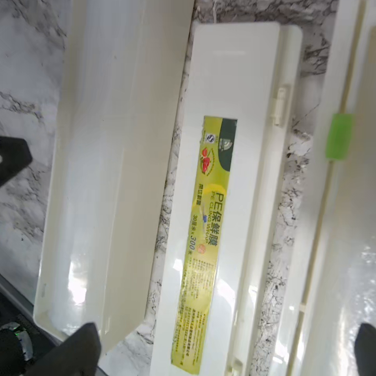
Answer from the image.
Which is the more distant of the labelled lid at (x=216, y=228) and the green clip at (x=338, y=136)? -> The labelled lid
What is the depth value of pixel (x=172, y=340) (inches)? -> About 9.3 in
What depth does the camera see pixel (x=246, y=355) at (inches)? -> About 8.4 in
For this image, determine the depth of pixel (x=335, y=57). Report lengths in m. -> About 0.133 m
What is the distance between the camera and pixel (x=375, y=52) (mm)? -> About 125 mm
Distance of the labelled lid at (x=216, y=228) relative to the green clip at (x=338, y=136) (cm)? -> About 11.7 cm
